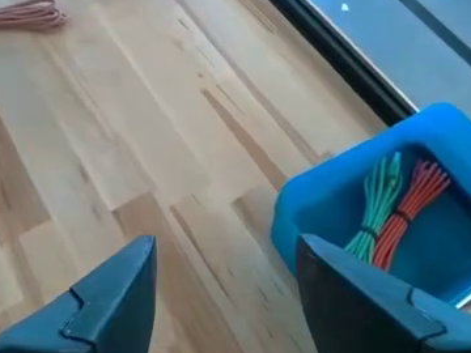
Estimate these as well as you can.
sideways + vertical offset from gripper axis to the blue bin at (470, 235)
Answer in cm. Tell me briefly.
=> Shift 23.1 centimeters right and 12.0 centimeters down.
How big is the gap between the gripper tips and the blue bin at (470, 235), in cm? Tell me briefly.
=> I'd put it at 34.8 centimeters.
